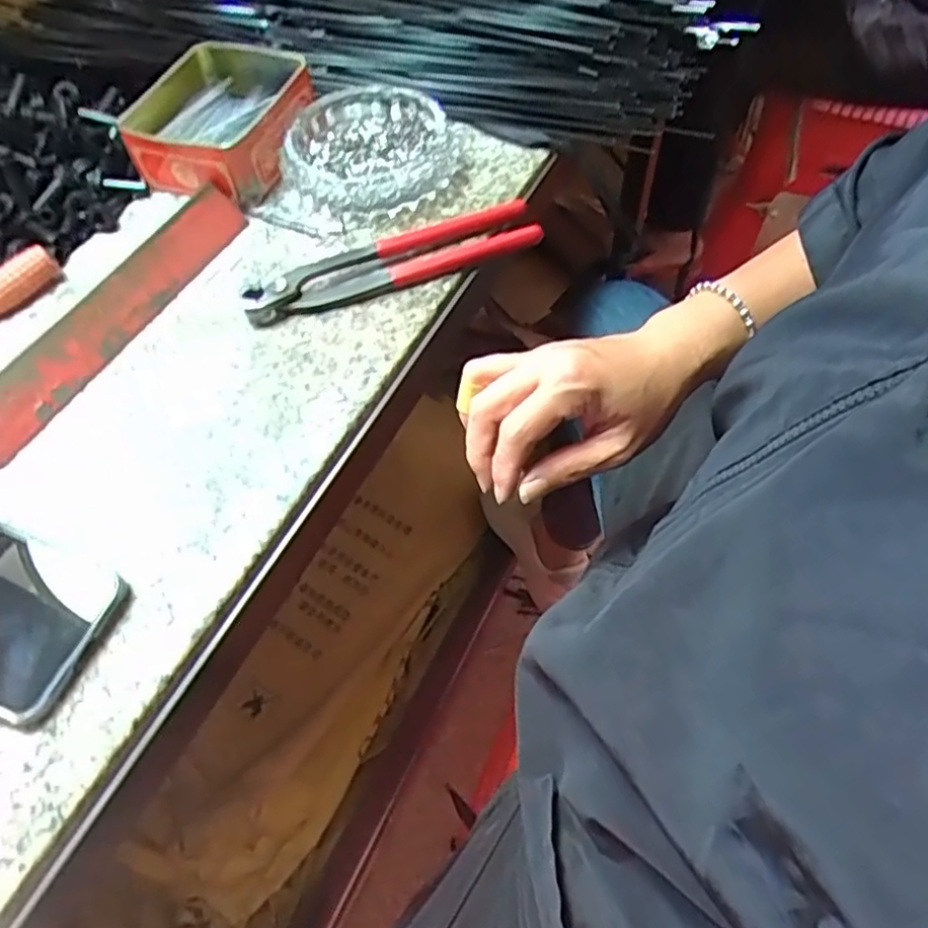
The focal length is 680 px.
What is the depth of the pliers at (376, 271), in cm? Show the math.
Opposite edges: (246, 314), (539, 223)
Actual size across the line of sight: about 19.8 cm
Size in pixels = sqrt((539 - 246)^2 + (314 - 223)^2) = 307 px
Depth = focal length * actual size / size in pixels = 680 * 19.8 / 307 = 43.9 cm
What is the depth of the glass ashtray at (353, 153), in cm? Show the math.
Opposite edges: (250, 212), (451, 131)
Actual size across the line of sight: about 15.3 cm
Size in pixels = sqrt((451 - 250)^2 + (212 - 131)^2) = 217 px
Depth = focal length * actual size / size in pixels = 680 * 15.3 / 217 = 47.9 cm
